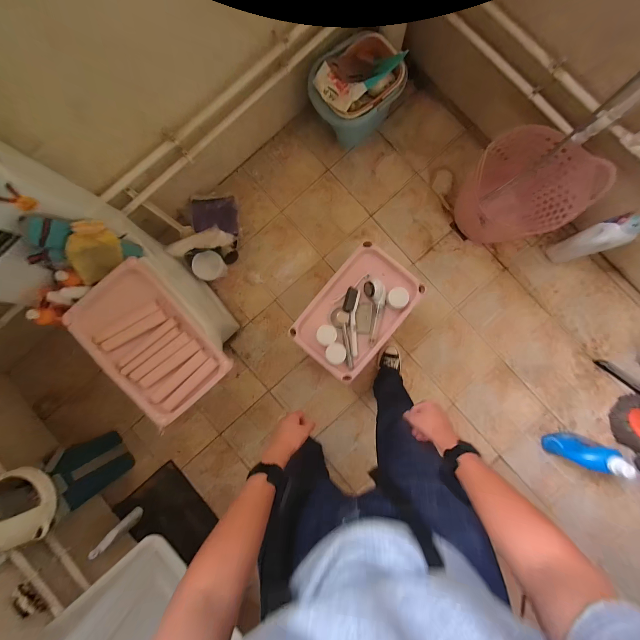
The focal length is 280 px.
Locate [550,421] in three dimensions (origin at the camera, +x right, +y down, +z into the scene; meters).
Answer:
(1.019, 0.449, 1.219)

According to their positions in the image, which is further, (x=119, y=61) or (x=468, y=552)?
(x=119, y=61)

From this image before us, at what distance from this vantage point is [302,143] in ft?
4.269

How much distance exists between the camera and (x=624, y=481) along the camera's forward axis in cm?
117.6

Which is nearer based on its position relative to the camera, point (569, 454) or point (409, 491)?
point (409, 491)

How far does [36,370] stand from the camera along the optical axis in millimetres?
1207

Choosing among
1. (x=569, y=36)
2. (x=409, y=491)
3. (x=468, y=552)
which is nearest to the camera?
(x=468, y=552)

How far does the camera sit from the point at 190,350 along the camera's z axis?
828 millimetres

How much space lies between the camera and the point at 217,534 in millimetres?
373

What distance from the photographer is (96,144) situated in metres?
0.966

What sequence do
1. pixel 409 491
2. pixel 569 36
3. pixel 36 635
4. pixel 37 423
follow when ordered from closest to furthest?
pixel 409 491, pixel 36 635, pixel 569 36, pixel 37 423

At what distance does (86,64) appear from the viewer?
88.1 centimetres

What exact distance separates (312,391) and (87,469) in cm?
89.3

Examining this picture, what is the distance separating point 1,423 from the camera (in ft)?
3.516

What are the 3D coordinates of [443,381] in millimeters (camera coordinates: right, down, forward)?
(556, 276, 1240)

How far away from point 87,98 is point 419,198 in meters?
1.290

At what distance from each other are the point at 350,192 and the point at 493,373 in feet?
3.476

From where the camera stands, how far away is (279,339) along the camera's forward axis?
1.278 m

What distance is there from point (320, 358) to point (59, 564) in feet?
3.721

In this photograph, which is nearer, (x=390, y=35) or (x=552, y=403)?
(x=390, y=35)

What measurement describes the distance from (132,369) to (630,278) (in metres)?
2.020

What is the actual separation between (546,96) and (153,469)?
2.110 meters

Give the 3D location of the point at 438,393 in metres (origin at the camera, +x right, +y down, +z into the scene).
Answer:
(0.522, 0.324, 1.216)
